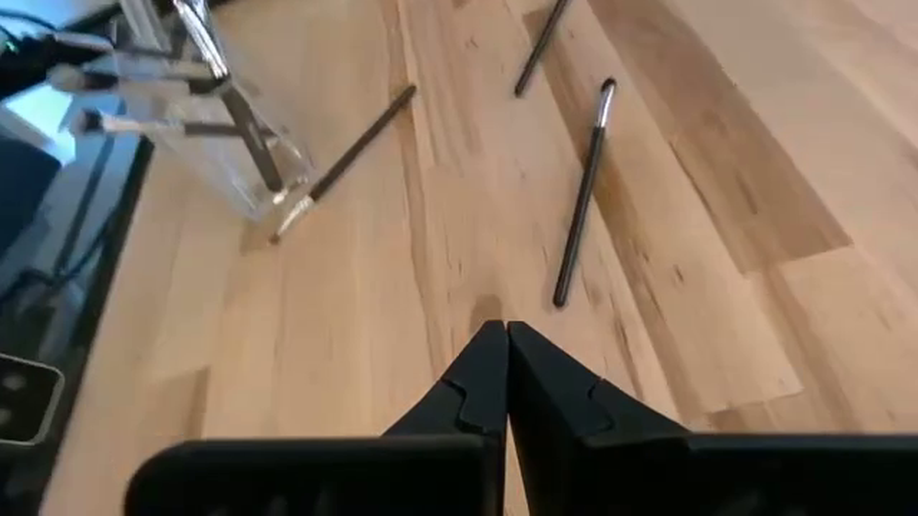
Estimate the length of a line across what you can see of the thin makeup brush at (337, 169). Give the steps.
Real size: about 14.1 cm
Opposite edges: (270, 241), (416, 87)
Size in pixels = sqrt((416 - 270)^2 + (241 - 87)^2) = 212 px
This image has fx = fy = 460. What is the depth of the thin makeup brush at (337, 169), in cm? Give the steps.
Depth = focal length * real size / size in pixels = 460 * 14.1 / 212 = 30.6 cm
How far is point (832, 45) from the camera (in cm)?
23.3
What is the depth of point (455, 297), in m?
0.227
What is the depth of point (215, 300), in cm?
27.5
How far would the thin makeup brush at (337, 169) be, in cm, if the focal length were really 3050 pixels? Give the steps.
Depth = focal length * real size / size in pixels = 3050 * 14.1 / 212 = 202.9 cm
